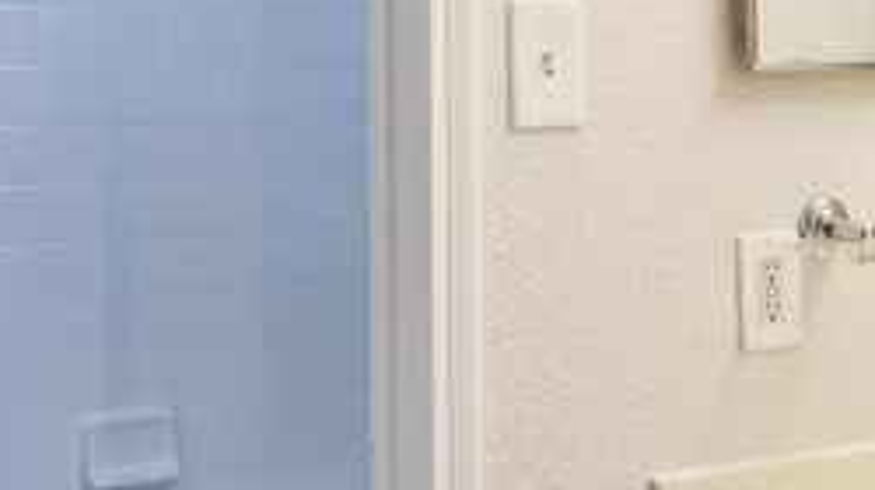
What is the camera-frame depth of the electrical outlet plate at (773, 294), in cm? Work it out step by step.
Edge pixels: (768, 233), (772, 353)
Real size across the line of sight ≈ 12.7 cm
Size in pixels = √((772 - 768)² + (353 - 233)²) = 120 px
Focal length ≈ 1480 px
Distance = focal length × real size / size in pixels = 1480 × 12.7 / 120 = 156.6 cm
